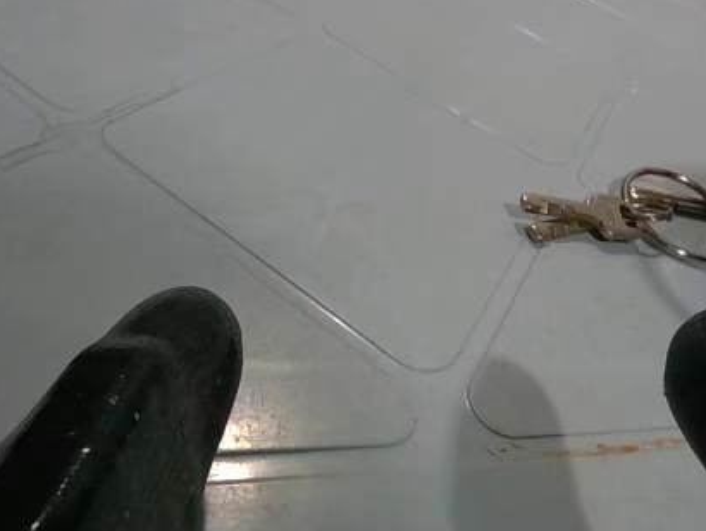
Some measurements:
| pixel (119, 276) distance to camera | 6 inches. |
| direct distance pixel (43, 97)–pixel (372, 521) | 5 inches. |
| depth at pixel (591, 321) | 6 inches. |
| pixel (610, 226)-pixel (214, 250) closer to camera | Pixel (214, 250). |
